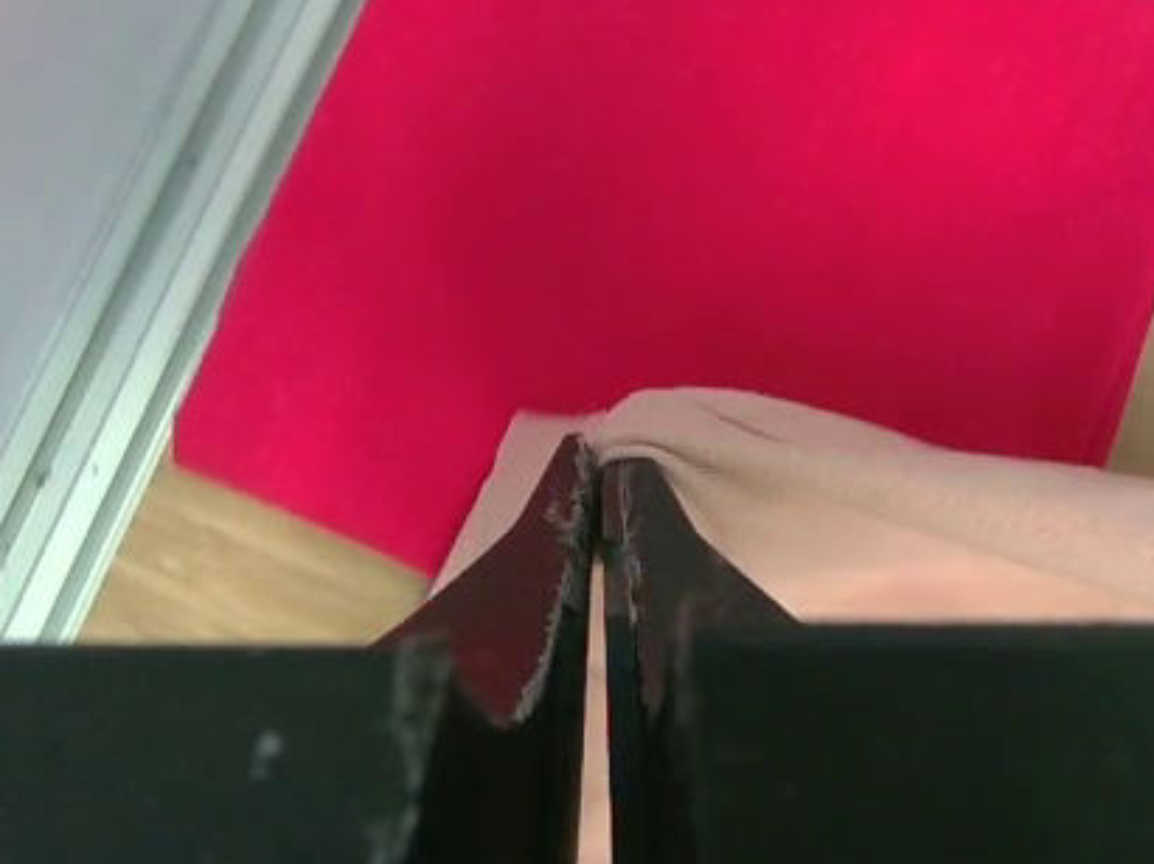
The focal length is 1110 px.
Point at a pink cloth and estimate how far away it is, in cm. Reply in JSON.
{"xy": [680, 108], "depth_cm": 31.1}
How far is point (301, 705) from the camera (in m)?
0.033
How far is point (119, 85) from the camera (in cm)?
33.3
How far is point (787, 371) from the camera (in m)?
0.295
